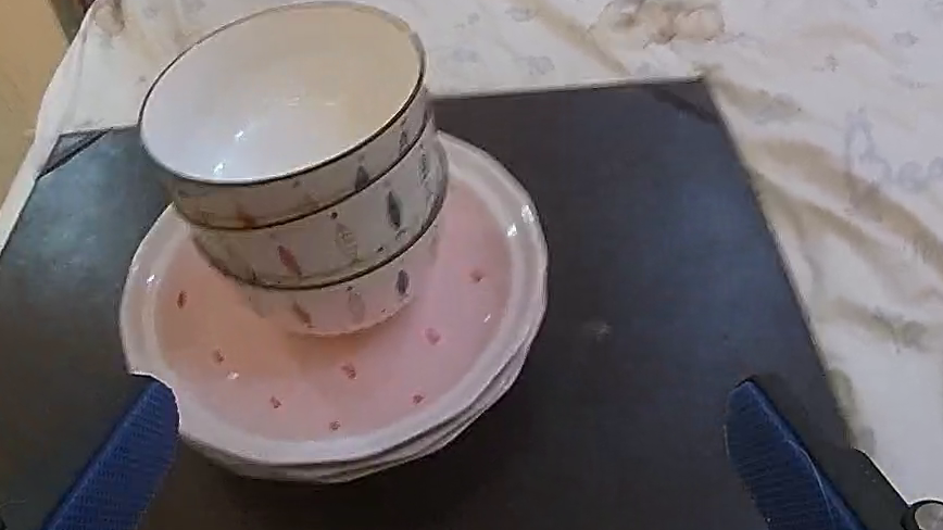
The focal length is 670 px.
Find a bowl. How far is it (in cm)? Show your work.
Location: (288, 111)
Edges: (156, 164), (424, 57)
Size in pixels = sqrt((424 - 156)^2 + (164 - 57)^2) = 289 px
Physical size: about 10.8 cm
Distance from the camera = focal length * physical size / size in pixels = 670 * 10.8 / 289 = 25.0 cm
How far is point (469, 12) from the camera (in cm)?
53.1
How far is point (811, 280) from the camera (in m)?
0.312
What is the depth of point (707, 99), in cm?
42.2
